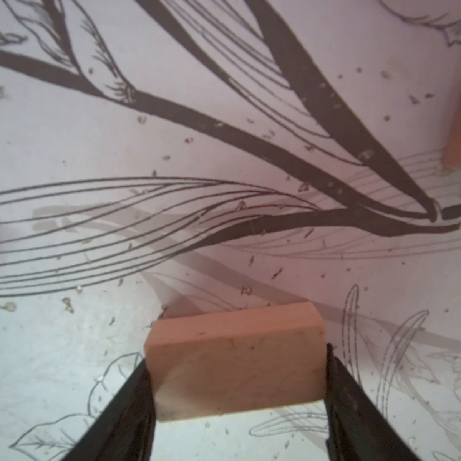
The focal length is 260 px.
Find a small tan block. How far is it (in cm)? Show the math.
Location: (239, 360)
Endpoints: (149, 371), (326, 350)
Apparent span = sqrt((326 - 149)^2 + (371 - 350)^2) = 178 px
Real span: about 5.8 cm
Depth = focal length * real span / apparent span = 260 * 5.8 / 178 = 8.5 cm
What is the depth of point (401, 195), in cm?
9.3
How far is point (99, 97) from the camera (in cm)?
8.3
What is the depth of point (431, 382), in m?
0.108
